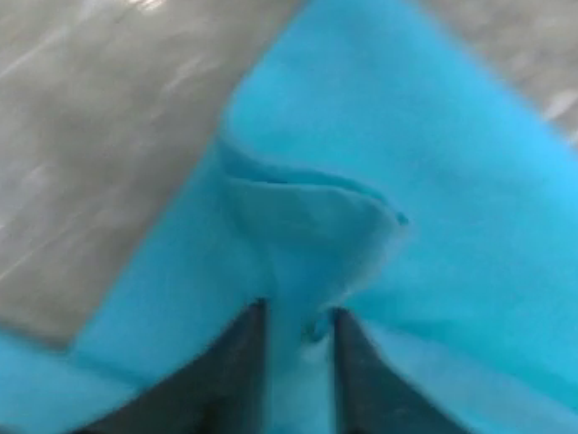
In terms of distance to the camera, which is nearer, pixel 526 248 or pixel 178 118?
pixel 178 118

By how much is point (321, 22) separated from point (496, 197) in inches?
2.88

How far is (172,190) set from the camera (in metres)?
0.170

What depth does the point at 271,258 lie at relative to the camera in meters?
0.178

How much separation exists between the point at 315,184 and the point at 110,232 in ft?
0.177

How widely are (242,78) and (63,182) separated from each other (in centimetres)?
5.1

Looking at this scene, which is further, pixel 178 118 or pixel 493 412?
pixel 493 412

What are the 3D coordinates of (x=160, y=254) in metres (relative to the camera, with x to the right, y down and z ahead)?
(-0.033, 0.010, 0.171)

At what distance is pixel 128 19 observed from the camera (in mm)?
159

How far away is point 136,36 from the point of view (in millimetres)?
160

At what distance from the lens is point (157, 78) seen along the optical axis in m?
0.163

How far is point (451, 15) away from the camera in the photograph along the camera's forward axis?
0.182m

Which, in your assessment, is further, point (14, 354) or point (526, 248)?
point (526, 248)

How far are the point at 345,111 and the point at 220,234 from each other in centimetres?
4.6

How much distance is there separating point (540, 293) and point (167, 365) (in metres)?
0.118

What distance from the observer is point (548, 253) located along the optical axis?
0.669 ft

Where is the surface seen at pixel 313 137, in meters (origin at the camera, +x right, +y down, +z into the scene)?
(0.007, -0.021, 0.175)

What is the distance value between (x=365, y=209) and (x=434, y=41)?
0.159ft

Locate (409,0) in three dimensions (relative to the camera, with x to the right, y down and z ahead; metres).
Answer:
(0.032, -0.058, 0.177)

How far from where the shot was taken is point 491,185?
0.192m

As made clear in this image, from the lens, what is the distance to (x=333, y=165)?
0.177m

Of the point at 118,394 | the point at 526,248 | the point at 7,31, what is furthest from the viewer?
the point at 526,248

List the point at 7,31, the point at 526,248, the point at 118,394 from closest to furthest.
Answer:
the point at 7,31 → the point at 118,394 → the point at 526,248
